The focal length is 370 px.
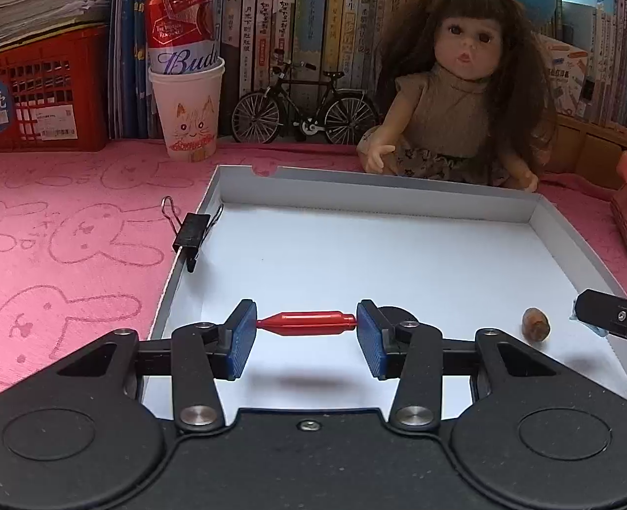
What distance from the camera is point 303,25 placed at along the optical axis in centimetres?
36.5

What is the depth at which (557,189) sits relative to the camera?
0.409 metres

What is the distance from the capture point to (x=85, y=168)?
13.01 inches

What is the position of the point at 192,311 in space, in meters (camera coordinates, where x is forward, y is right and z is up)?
(0.198, -0.067, -0.032)

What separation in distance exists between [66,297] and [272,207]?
6.84 inches

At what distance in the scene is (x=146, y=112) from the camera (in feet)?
1.225

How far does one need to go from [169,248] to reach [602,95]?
1.908 ft

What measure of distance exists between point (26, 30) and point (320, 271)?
0.407m

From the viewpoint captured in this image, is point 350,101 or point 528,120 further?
point 350,101

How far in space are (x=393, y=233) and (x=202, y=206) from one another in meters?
0.147

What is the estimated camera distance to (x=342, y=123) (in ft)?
1.318

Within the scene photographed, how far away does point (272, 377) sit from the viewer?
179 millimetres

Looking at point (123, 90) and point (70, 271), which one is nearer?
point (70, 271)

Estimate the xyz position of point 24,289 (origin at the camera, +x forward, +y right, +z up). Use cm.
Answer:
(19.4, -19.6, -2.9)

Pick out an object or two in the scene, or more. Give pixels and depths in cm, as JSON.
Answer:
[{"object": "red crate", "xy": [16, 101], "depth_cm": 32.1}, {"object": "shallow white tray", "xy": [361, 192], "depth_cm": 29.6}, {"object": "black binder clip", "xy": [191, 232], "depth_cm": 20.7}, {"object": "can", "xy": [181, 27], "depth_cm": 26.5}, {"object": "doll", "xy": [455, 96], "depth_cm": 31.1}, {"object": "model bicycle", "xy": [302, 106], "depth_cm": 40.0}]

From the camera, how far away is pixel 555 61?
0.348 meters

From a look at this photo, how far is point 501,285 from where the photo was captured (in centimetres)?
24.9

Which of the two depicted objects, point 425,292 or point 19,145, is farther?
point 19,145
